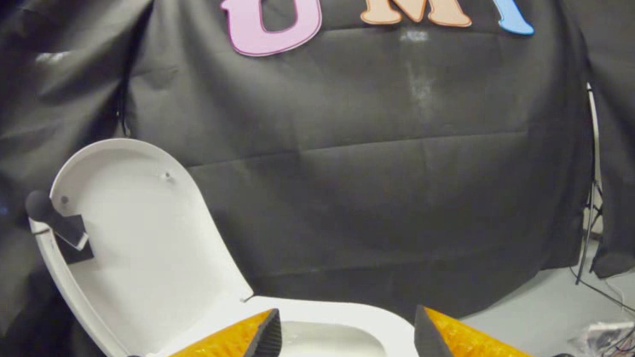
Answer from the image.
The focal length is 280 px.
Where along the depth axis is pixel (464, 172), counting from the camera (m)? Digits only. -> 0.649
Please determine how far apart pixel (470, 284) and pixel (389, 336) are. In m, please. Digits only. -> 0.575
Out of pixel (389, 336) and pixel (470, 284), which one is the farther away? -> pixel (470, 284)
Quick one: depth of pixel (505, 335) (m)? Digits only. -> 0.562
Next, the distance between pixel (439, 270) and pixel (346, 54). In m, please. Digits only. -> 0.720
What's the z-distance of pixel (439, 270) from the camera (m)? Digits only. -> 0.691
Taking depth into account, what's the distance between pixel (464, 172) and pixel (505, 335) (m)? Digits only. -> 0.588
